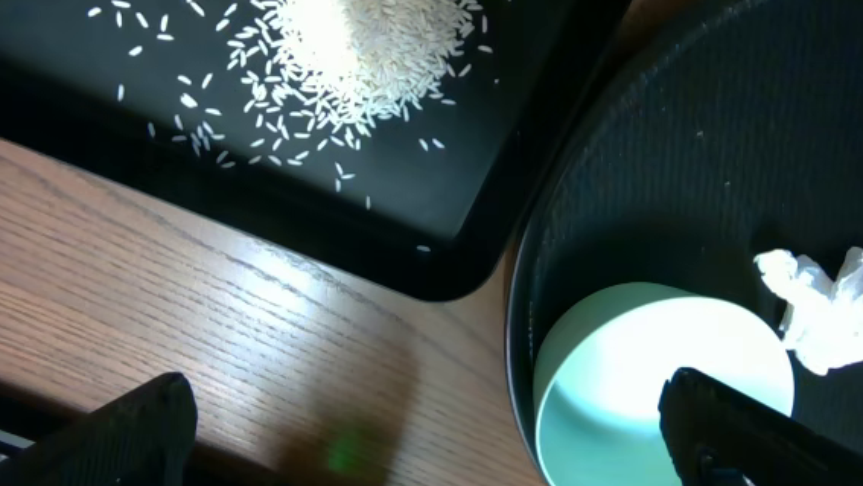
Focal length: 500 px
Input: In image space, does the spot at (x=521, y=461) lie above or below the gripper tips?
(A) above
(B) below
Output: (B)
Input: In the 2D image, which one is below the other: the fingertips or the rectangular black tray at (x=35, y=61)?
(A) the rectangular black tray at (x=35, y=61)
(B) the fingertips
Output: (B)
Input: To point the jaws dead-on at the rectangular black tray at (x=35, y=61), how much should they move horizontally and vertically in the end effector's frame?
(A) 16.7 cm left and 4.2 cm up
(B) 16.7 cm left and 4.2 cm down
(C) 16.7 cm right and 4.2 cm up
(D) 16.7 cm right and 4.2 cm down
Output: (A)
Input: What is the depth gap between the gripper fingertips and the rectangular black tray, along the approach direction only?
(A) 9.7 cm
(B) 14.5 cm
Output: (B)
